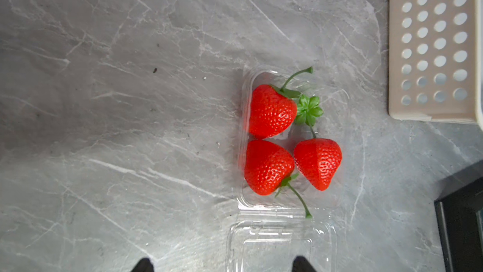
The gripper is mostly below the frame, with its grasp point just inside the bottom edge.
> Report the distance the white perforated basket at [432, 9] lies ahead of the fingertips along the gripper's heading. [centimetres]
19.4
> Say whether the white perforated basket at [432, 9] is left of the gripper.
No.
